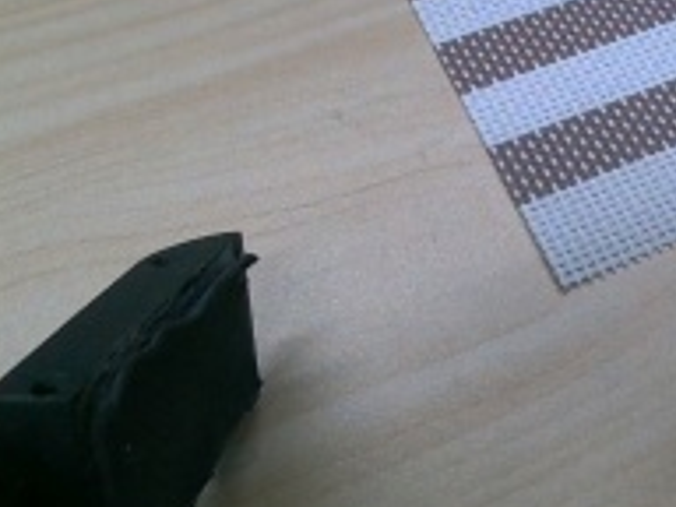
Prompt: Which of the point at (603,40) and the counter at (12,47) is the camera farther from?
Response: the counter at (12,47)

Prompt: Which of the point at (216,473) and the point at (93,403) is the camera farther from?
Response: the point at (216,473)

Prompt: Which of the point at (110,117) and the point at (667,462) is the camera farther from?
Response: the point at (110,117)

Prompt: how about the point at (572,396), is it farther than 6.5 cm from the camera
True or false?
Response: true

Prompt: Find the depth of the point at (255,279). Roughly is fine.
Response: 12 cm

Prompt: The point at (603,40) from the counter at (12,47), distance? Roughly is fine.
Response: 10 cm

